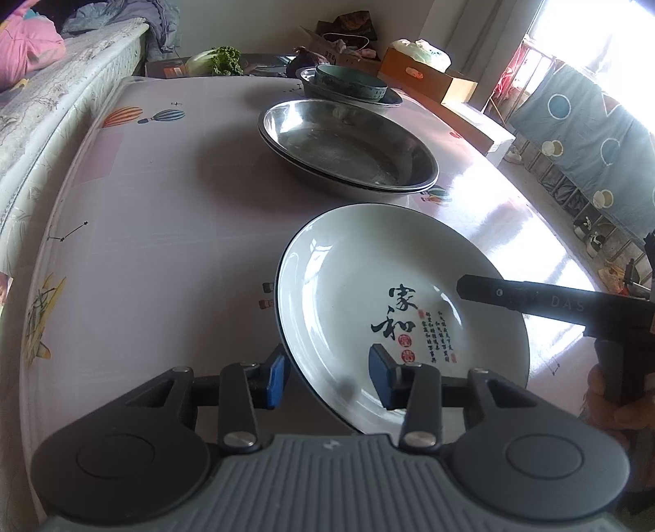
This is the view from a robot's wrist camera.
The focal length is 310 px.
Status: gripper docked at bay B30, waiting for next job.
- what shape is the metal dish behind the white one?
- It's round.
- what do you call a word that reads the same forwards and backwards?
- A palindrome
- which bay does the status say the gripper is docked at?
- It's docked at bay B30.
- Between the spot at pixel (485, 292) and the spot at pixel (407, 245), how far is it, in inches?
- 2.7 inches
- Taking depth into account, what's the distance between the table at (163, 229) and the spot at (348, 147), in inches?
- 9.1 inches
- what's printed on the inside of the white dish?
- Black and red Chinese characters
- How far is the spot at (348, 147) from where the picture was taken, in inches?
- 13.3 inches
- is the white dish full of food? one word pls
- No
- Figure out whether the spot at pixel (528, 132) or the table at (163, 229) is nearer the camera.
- the table at (163, 229)
